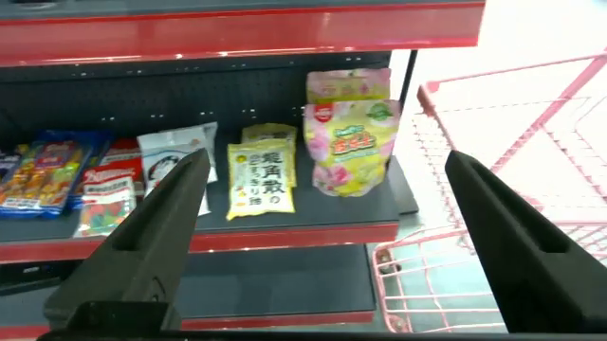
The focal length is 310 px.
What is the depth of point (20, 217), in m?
0.636
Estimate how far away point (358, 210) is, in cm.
63.3
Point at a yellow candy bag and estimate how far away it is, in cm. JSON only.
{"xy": [258, 159], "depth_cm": 68.5}
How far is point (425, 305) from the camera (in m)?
0.973
